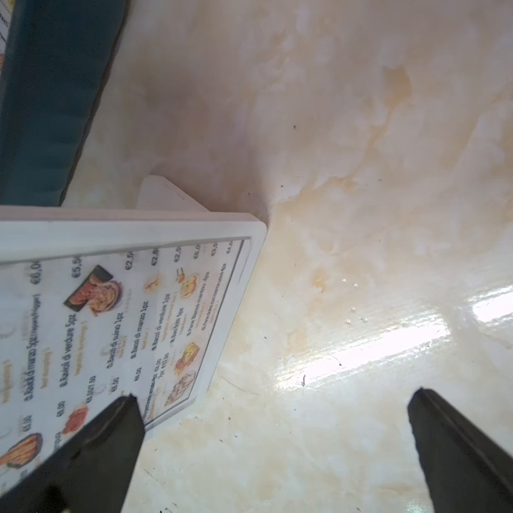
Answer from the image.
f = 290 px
**Question:** How far am I from the curled menu at pixel (11,348), measured at the fingertips, in m?
**Answer:** 0.102 m.

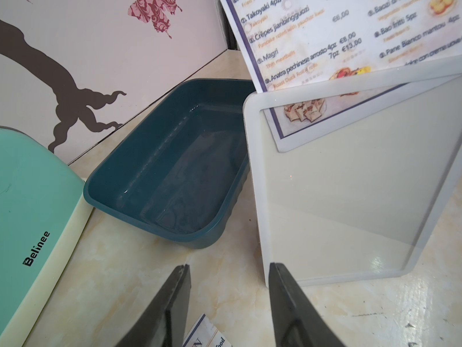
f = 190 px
**Question:** How far am I from the curled menu at pixel (304,41), measured at the fingertips, in m?
**Answer:** 0.133 m.

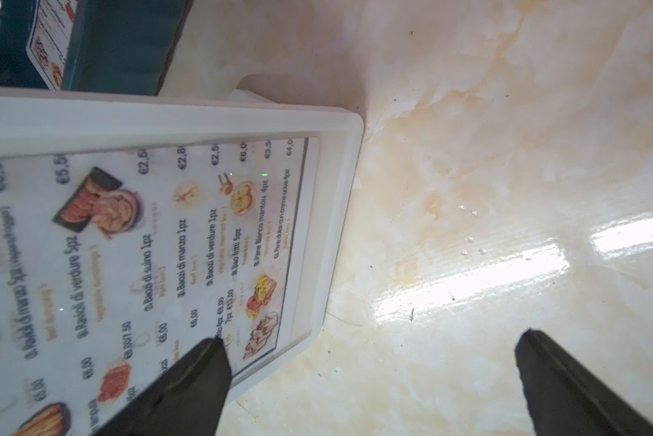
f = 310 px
**Question:** How far am I from the white menu holder at pixel (23,109), measured at the fingertips, in m?
**Answer:** 0.114 m.

